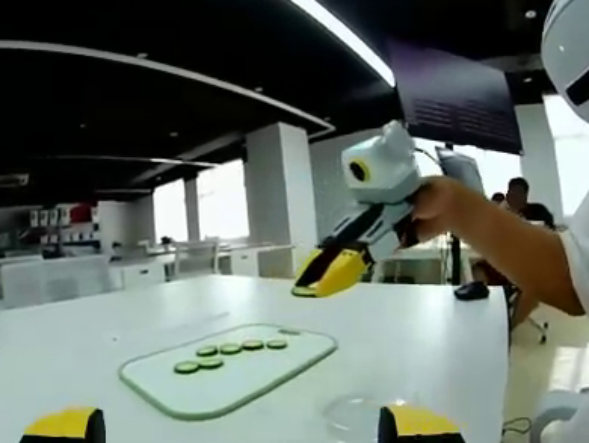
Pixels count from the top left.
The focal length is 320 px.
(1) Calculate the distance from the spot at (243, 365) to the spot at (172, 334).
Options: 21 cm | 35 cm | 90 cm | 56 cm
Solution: 21 cm
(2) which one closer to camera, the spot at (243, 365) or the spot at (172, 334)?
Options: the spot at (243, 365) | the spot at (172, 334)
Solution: the spot at (243, 365)
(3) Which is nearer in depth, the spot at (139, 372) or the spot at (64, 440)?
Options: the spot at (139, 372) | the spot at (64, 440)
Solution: the spot at (64, 440)
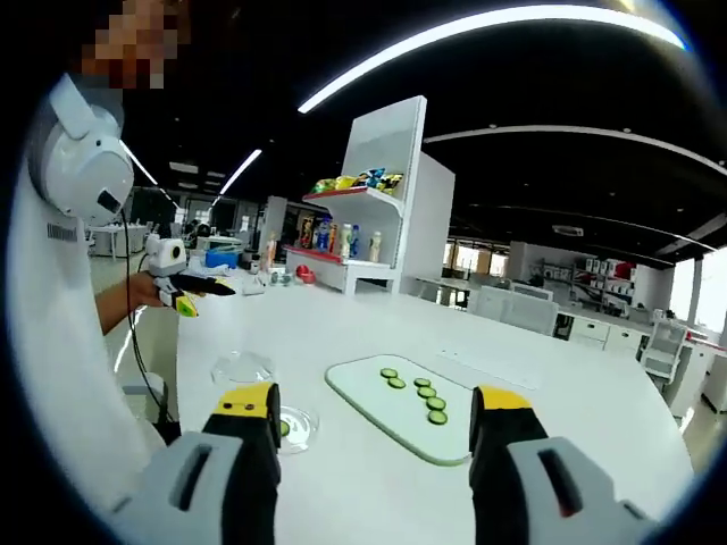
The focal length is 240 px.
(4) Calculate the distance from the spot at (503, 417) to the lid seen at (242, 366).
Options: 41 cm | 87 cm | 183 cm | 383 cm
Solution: 41 cm
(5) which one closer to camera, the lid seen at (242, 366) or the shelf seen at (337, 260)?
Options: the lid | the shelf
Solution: the lid
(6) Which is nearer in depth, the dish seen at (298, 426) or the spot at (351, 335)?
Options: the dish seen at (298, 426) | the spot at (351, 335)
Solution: the dish seen at (298, 426)
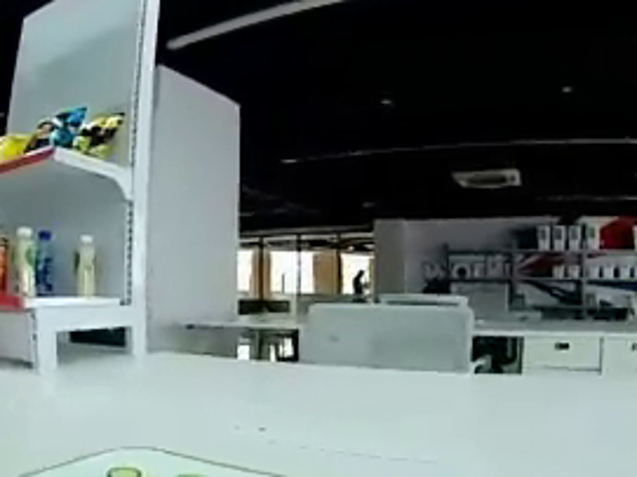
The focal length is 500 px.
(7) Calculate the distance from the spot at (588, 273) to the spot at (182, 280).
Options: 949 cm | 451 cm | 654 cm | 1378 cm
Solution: 451 cm
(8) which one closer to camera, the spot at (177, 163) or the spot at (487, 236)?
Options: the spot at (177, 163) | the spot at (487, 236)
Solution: the spot at (177, 163)
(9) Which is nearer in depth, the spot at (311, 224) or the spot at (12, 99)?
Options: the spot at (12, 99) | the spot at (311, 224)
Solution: the spot at (12, 99)
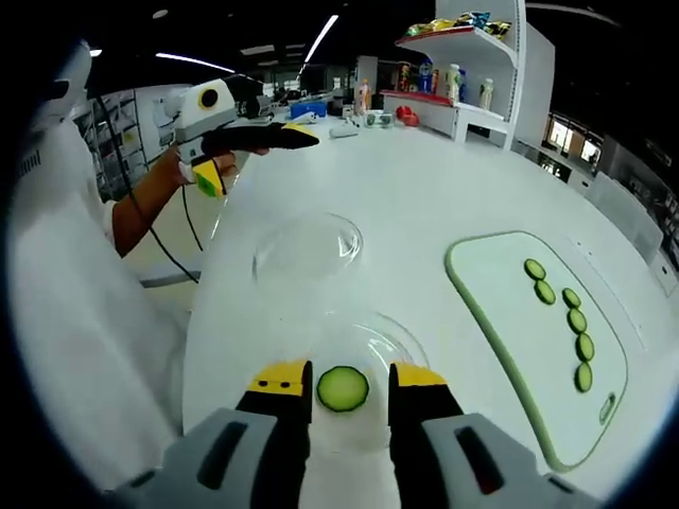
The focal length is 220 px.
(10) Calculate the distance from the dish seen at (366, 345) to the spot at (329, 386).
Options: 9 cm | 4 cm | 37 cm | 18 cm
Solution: 4 cm
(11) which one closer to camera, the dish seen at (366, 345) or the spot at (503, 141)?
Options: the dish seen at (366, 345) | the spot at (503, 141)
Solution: the dish seen at (366, 345)
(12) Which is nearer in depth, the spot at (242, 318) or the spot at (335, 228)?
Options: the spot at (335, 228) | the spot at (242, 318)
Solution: the spot at (242, 318)
